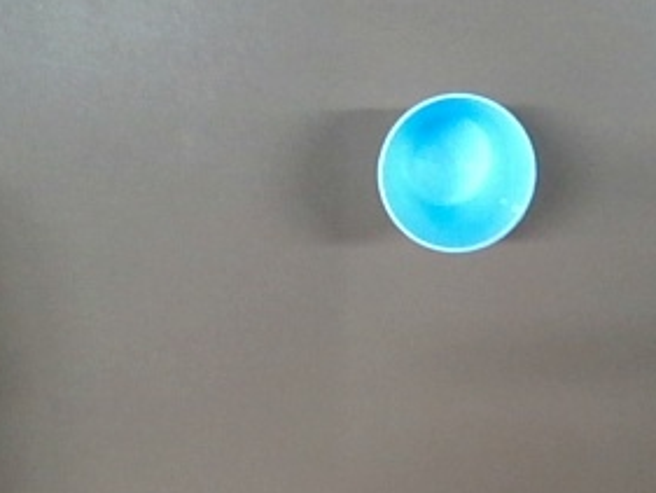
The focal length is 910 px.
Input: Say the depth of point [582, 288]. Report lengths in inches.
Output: Approx. 21.3 in.
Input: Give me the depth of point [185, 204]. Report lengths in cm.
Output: Approx. 54.5 cm.
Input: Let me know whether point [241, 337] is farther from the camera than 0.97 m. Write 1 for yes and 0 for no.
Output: 0
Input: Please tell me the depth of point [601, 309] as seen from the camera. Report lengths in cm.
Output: Approx. 54.3 cm.
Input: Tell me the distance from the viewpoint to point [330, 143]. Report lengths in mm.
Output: Approx. 535 mm.
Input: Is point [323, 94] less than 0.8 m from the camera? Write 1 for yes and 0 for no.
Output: 1
